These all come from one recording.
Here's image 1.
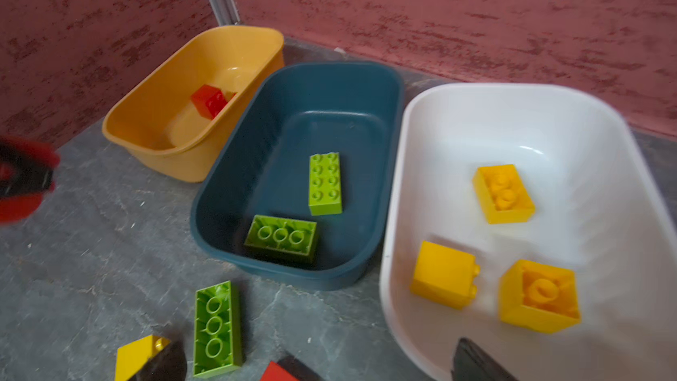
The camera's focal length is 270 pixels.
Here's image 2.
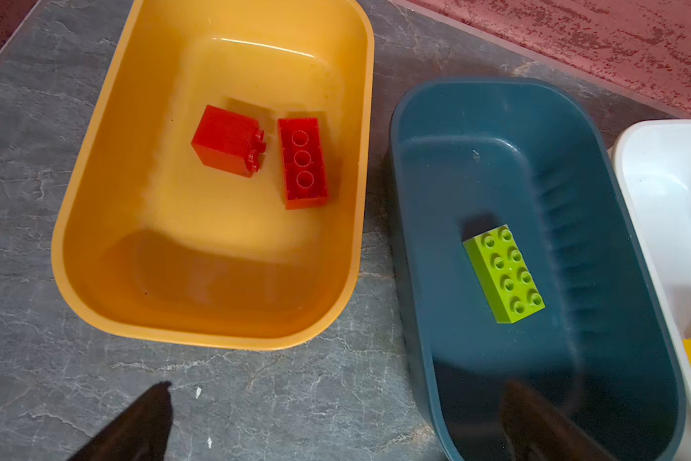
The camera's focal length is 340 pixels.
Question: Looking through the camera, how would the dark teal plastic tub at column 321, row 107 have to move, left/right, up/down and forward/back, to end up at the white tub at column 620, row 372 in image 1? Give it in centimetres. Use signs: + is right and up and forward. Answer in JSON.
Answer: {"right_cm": 18.3, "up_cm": -21.7, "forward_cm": -19.2}

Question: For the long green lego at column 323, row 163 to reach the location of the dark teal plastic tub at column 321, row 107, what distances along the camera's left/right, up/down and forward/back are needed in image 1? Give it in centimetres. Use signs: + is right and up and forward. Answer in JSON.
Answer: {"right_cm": -0.2, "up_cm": 7.8, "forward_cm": 6.5}

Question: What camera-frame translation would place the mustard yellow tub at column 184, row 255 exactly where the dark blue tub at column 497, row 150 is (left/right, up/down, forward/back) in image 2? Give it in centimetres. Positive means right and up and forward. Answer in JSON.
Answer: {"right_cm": 25.6, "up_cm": 8.1, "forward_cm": 6.4}

